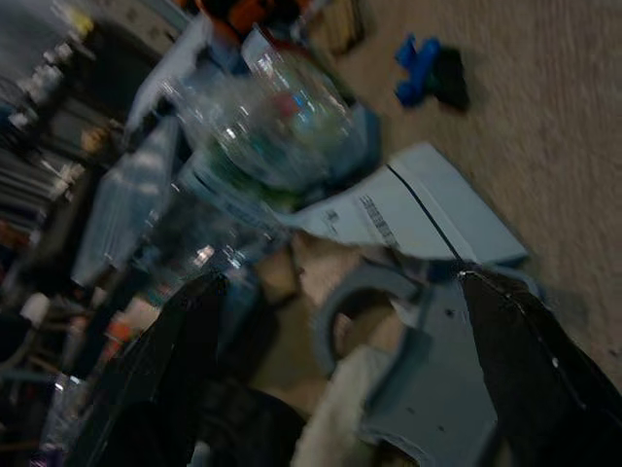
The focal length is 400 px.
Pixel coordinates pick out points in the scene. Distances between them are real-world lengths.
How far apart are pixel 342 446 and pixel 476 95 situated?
0.610 feet

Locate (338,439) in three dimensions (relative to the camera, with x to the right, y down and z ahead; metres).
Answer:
(0.010, 0.092, 0.175)

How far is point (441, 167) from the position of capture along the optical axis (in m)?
0.207

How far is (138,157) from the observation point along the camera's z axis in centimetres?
43.7

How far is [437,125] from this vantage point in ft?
0.727

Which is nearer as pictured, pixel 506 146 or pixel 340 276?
pixel 506 146

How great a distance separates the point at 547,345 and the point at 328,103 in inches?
8.24

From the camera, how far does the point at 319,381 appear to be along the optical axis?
8.51 inches

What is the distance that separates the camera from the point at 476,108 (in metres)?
0.208

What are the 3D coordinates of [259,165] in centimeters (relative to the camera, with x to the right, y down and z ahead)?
(-3.4, -3.9, 24.0)

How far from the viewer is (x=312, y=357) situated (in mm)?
223

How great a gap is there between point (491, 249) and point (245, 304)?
0.145m

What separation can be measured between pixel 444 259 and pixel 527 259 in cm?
3.3

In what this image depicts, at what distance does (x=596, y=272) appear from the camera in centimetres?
14.7

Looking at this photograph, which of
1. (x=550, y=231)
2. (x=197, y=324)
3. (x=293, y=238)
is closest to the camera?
(x=197, y=324)

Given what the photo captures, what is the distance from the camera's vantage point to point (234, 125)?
236 mm

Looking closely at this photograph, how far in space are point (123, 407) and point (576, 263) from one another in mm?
158

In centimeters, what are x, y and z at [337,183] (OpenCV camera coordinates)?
(1.4, -3.0, 25.6)

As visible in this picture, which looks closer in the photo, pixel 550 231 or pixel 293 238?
pixel 550 231

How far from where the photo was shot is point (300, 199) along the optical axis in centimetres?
25.4

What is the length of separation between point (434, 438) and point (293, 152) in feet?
0.547

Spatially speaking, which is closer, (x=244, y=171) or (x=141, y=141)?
(x=244, y=171)

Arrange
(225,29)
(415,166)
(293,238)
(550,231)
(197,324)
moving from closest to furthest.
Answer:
(197,324), (550,231), (415,166), (293,238), (225,29)
